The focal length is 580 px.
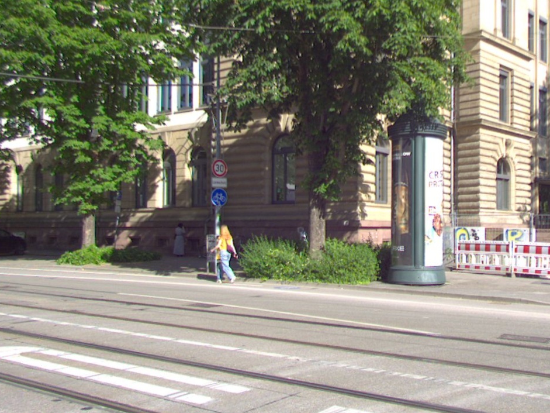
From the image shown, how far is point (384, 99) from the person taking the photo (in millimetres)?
14686

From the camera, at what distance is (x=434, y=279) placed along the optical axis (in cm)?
1534

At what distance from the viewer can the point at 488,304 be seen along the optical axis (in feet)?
40.7

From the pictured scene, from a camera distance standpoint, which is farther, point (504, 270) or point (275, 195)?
point (275, 195)

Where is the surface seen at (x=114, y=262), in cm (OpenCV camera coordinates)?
(-663, 232, 2546)

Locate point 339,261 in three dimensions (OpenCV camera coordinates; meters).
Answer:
(1.85, 1.50, 16.34)

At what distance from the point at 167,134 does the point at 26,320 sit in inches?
853

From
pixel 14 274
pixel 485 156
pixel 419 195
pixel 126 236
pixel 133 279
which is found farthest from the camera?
pixel 126 236

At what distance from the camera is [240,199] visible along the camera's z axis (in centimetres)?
2713

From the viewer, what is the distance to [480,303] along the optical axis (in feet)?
40.8

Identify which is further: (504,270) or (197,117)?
(197,117)

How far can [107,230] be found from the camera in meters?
33.8

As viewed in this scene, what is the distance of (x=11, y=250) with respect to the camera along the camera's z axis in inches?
1344

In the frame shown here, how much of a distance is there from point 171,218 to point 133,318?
20579 mm

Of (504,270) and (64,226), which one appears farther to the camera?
(64,226)

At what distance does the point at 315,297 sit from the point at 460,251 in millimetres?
8068

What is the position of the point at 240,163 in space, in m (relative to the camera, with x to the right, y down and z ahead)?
(-1.52, -1.91, 27.21)

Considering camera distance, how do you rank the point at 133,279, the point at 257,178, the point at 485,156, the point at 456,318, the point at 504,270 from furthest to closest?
the point at 485,156 > the point at 257,178 > the point at 133,279 > the point at 504,270 > the point at 456,318

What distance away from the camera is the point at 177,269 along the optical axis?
74.3 ft

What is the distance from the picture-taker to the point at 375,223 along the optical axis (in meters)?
23.7

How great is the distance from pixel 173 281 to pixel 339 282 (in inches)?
229

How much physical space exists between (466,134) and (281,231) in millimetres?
11519

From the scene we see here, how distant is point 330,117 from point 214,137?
33.0 ft
